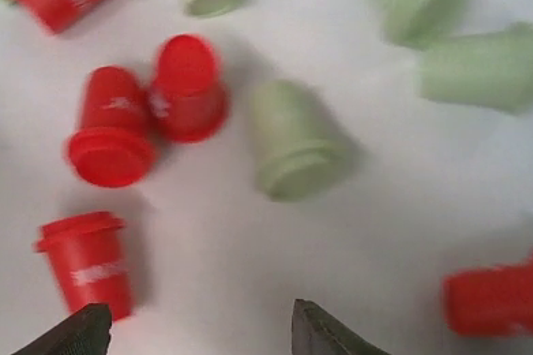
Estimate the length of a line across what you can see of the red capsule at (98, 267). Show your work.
Physical size ≈ 2.7 cm
Edges: (53, 273), (124, 264)
Apparent size = √((124 - 53)² + (273 - 264)²) = 72 px
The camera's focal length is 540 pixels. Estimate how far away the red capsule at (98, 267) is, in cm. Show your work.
Distance from the camera = focal length · physical size / apparent size = 540 · 2.7 / 72 = 20.2 cm
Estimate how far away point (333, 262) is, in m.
0.227
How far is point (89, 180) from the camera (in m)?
0.225
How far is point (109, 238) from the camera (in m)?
0.206
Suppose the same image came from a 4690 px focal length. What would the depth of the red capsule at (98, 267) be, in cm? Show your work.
Distance from the camera = focal length · physical size / apparent size = 4690 · 2.7 / 72 = 175.9 cm
